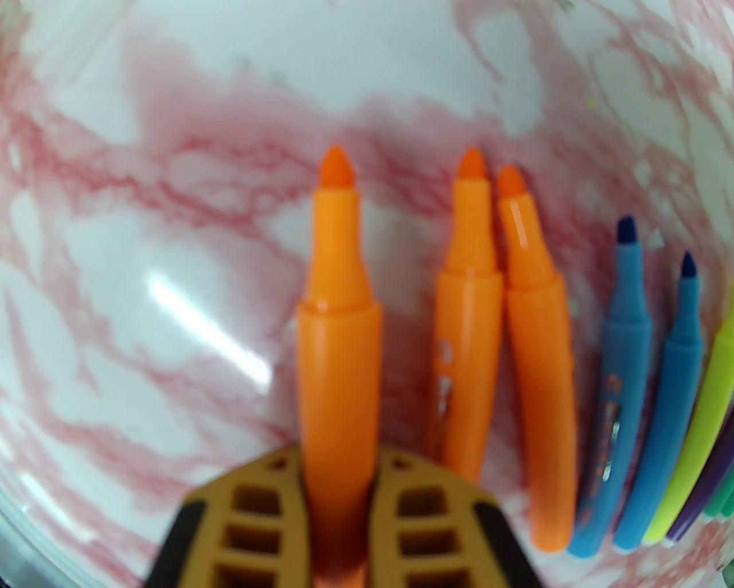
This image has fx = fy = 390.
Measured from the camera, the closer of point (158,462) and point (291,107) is point (291,107).
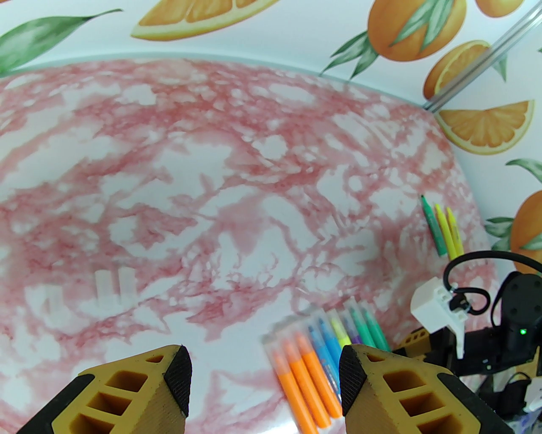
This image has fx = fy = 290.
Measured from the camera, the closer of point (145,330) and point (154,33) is point (145,330).
